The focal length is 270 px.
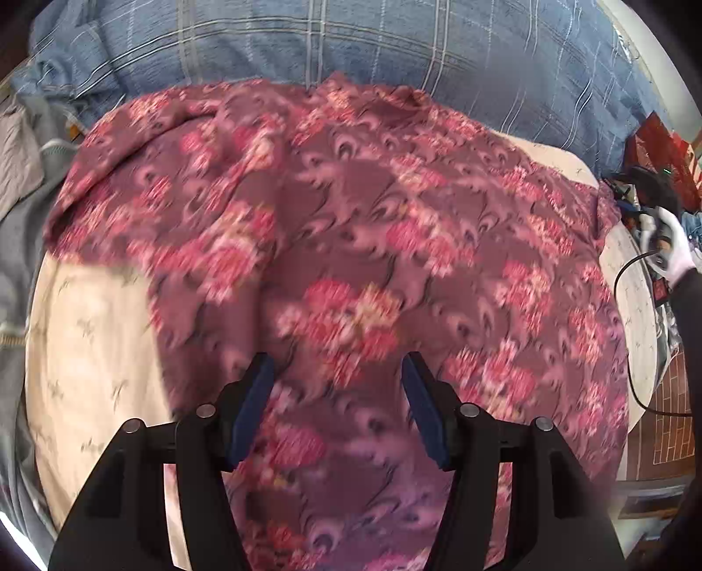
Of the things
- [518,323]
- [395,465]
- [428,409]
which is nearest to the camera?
[428,409]

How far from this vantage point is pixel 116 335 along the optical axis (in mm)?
118

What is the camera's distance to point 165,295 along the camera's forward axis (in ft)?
0.325

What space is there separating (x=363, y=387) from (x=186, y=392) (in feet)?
0.265

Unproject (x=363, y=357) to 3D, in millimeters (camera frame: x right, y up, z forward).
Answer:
(10, -33, 130)

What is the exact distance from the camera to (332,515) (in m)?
0.098

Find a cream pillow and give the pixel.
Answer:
(97, 360)

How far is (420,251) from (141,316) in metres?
0.173

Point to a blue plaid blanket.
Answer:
(351,53)

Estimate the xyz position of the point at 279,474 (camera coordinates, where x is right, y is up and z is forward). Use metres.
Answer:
(-0.030, -0.085, 0.102)

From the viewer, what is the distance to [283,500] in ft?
0.316

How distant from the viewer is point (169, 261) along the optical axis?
107 mm

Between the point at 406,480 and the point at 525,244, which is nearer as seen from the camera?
the point at 406,480

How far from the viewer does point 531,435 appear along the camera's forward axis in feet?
0.197

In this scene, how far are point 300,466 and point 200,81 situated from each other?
14.44 inches

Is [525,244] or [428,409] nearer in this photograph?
[428,409]

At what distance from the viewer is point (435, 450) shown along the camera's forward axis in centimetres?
6.9

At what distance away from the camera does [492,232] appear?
18.2 cm

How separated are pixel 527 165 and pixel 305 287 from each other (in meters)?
0.275
